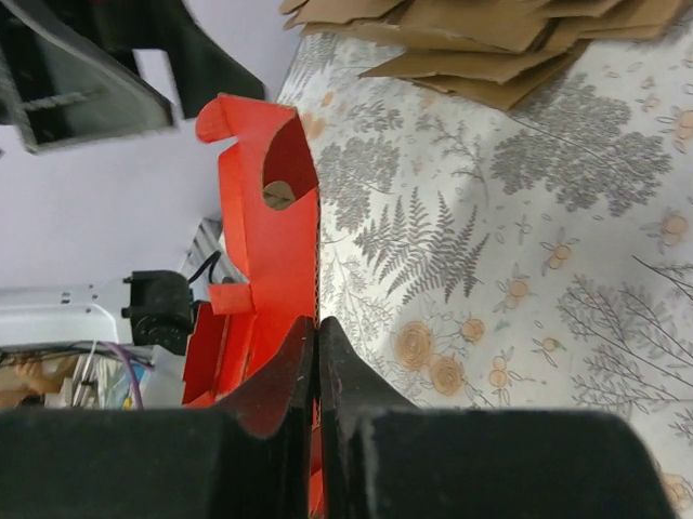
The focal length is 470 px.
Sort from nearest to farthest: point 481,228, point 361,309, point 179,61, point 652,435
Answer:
1. point 652,435
2. point 179,61
3. point 481,228
4. point 361,309

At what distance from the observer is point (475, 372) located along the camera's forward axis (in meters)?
0.328

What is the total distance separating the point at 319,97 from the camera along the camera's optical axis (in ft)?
1.987

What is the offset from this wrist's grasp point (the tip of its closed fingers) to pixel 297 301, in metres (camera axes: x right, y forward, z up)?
(-0.008, 0.009, 0.006)

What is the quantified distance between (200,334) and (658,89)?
306 millimetres

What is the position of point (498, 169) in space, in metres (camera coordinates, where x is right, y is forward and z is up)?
(0.113, 0.356, 0.067)

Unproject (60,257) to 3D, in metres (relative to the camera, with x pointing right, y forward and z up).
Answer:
(-0.481, 0.755, 0.003)

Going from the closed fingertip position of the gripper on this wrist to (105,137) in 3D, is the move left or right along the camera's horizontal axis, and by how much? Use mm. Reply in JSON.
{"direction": "left", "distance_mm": 119}

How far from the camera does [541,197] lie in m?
0.321

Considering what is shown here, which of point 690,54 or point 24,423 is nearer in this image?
point 24,423

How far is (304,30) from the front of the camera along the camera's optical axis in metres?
0.638

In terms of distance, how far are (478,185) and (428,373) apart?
0.149 meters

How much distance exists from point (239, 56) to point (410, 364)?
1.938ft

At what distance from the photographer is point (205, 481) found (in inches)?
1.17

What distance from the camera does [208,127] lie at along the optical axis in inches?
8.68

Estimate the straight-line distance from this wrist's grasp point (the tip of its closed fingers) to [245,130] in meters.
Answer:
0.087

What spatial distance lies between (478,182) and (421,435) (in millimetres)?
356

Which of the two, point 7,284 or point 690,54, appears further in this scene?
point 7,284

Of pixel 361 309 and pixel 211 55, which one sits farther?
pixel 361 309

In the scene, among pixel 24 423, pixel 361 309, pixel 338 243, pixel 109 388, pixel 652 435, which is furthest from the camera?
pixel 109 388

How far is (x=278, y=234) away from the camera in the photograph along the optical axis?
16.6 centimetres

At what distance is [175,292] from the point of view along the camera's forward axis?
53.8 centimetres

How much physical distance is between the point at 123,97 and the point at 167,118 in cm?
2.6

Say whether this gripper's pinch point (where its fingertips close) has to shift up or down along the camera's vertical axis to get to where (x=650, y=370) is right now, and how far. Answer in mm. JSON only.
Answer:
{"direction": "down", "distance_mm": 37}

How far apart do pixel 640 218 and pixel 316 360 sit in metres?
0.242

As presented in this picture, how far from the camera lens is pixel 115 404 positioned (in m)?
1.031

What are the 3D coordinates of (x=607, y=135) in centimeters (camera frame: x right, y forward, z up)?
(16.1, 29.7, 7.6)
